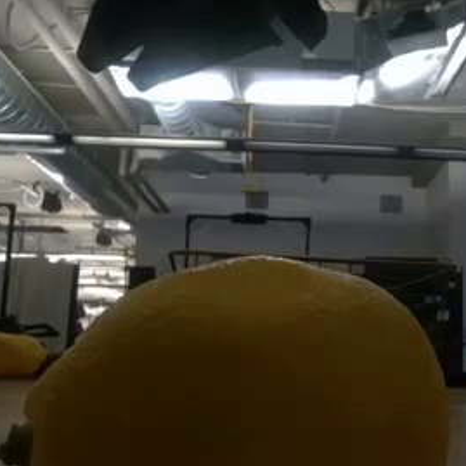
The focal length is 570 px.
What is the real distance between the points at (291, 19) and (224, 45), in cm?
7.2
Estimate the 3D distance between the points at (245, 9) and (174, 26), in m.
0.037
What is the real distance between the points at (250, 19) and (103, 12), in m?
0.072
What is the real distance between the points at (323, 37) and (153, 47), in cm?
9.9
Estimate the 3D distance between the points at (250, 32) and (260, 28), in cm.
0.5
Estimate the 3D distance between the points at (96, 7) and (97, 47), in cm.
1.6
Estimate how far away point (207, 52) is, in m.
0.281
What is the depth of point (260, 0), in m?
0.280
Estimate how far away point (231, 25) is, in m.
0.278
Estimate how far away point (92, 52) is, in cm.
24.7
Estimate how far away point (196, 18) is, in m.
0.281
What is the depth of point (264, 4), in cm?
28.4
